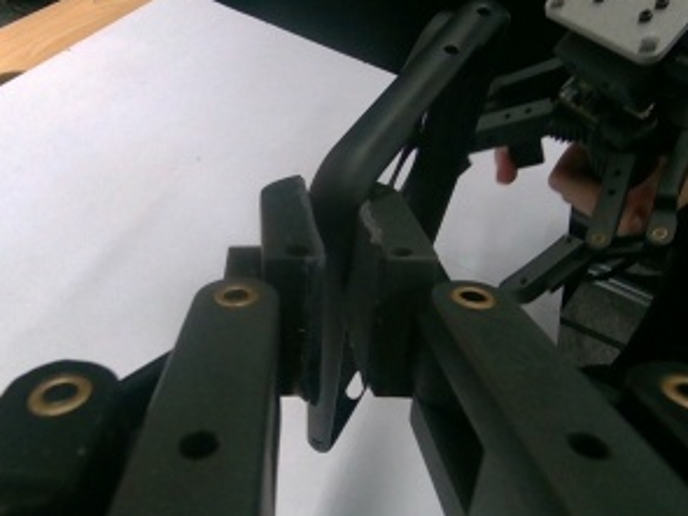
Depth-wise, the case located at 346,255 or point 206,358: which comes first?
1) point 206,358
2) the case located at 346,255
1) point 206,358
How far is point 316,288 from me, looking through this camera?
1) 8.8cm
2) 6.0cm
1) 8.8cm
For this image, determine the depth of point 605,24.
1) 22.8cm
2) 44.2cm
1) 22.8cm
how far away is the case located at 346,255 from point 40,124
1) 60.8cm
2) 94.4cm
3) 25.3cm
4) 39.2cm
4) 39.2cm
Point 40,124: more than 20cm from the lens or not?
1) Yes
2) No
1) Yes
